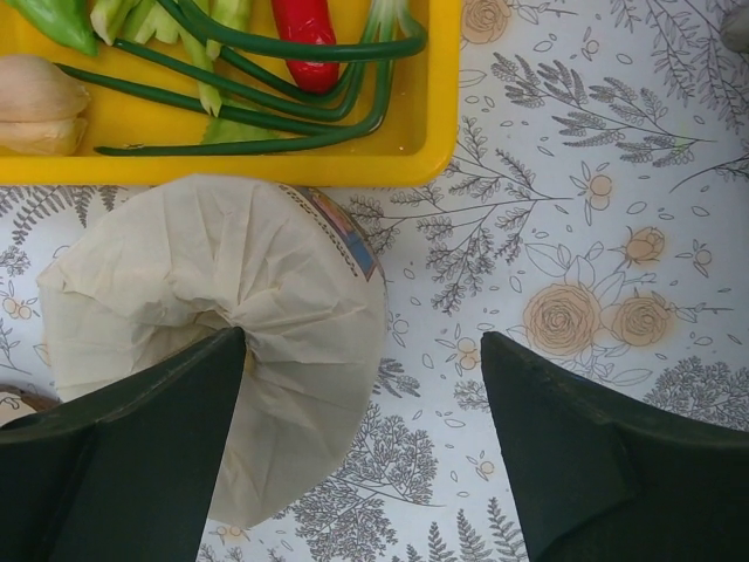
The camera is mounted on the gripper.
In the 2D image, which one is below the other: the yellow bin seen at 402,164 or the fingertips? The fingertips
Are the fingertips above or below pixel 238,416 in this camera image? Above
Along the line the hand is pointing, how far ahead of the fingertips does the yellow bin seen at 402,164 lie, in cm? 7.0 centimetres
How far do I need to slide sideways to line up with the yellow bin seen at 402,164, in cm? Right by 1.5 centimetres
